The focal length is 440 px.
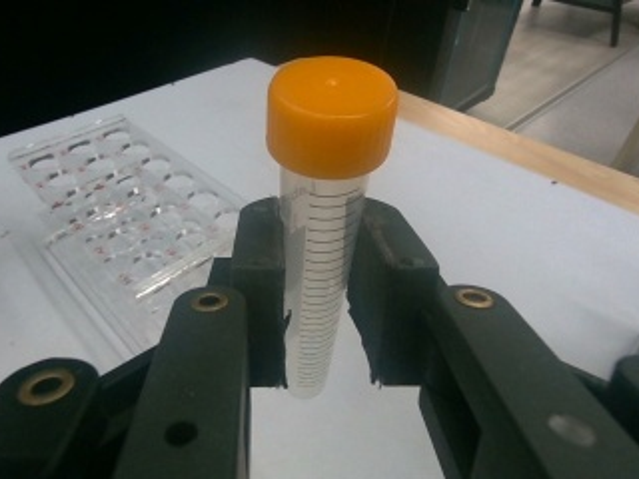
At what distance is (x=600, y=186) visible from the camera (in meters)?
0.423

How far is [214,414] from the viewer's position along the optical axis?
4.9 centimetres

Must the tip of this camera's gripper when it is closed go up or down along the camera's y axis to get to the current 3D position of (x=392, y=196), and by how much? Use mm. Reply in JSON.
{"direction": "up", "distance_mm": 42}

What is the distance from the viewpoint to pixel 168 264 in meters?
0.193

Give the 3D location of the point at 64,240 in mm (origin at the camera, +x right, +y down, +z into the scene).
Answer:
(-184, 1, 298)

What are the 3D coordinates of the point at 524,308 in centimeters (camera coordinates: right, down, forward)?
(12.6, 4.3, 28.0)

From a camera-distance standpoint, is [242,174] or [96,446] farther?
[242,174]

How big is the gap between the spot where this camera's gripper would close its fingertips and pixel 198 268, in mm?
110

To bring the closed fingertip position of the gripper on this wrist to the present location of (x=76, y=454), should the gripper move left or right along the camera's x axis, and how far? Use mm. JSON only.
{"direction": "left", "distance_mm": 28}

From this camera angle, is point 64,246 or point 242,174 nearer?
point 64,246

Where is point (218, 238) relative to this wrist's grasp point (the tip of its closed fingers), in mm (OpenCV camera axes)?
(-48, -7, 93)

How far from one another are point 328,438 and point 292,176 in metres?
0.177

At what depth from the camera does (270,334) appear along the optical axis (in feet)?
0.252

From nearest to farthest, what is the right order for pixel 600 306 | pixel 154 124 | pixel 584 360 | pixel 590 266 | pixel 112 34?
pixel 584 360 < pixel 600 306 < pixel 590 266 < pixel 154 124 < pixel 112 34

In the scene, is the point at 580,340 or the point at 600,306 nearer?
the point at 580,340

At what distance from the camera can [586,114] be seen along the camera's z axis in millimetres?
2104

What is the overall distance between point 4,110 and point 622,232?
2.487ft

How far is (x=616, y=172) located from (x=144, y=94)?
1.637 feet

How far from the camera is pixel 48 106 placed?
660 mm

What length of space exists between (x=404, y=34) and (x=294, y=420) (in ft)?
4.676

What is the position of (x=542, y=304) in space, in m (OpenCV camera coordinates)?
(0.139, 0.041, 0.283)

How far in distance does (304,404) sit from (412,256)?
168 mm

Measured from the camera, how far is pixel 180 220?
21.7 cm

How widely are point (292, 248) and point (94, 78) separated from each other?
811 mm

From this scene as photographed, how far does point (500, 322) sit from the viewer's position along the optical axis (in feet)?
0.224

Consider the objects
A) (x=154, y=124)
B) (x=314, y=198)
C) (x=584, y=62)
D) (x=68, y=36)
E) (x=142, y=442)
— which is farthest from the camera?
(x=584, y=62)

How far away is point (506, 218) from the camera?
346mm
